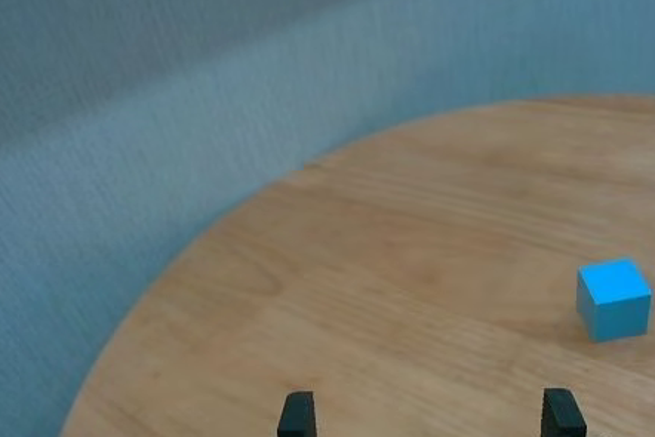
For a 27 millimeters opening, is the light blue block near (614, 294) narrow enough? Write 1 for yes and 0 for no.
0
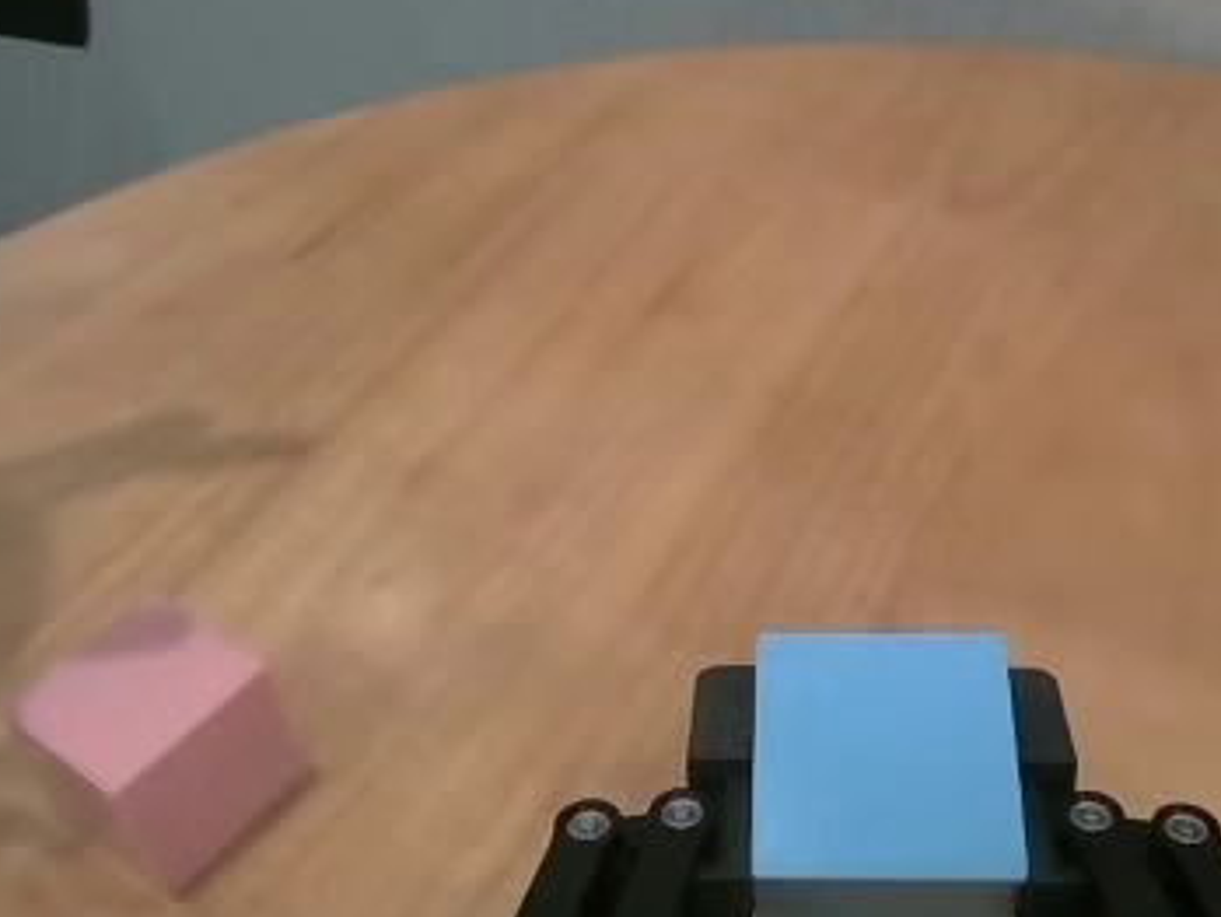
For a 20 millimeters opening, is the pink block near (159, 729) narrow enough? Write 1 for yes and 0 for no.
0
